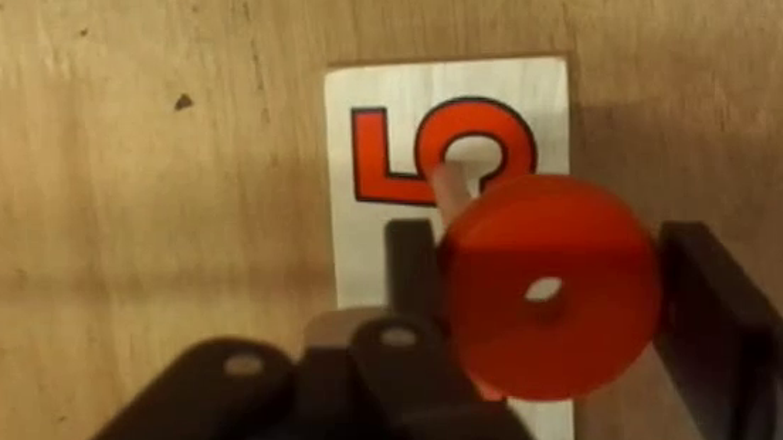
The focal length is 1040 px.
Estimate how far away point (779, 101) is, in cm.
23.6
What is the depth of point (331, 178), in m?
0.243
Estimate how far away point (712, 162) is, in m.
0.239
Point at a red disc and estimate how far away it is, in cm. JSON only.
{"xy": [586, 317], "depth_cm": 15.9}
